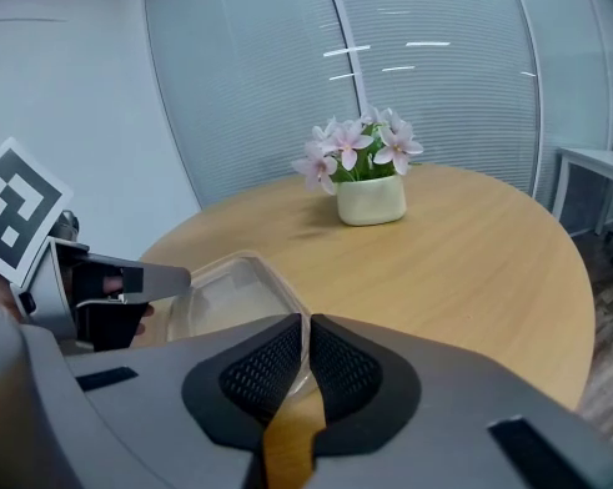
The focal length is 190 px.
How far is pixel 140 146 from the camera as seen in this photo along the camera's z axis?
31.17 inches

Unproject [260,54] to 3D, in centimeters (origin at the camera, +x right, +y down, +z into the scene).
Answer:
(-22.2, -86.8, 60.4)

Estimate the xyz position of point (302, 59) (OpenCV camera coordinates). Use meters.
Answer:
(-0.021, -0.819, 0.607)

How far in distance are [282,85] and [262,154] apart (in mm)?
353

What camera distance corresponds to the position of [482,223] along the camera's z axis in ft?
0.769

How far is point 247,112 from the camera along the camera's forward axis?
0.777 meters

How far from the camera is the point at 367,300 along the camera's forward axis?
19.1 cm

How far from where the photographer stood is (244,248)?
344 millimetres

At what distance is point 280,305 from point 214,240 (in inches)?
11.26

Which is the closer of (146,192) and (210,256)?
(210,256)

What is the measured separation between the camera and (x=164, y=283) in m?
0.142

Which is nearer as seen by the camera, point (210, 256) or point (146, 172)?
point (210, 256)

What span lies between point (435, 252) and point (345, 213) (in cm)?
15.8

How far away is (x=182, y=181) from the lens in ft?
3.323

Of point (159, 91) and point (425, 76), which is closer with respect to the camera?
point (425, 76)

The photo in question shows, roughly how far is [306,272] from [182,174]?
3.821 feet

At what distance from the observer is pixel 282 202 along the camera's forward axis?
51.9 centimetres

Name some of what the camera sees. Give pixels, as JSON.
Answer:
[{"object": "container", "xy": [220, 296]}]
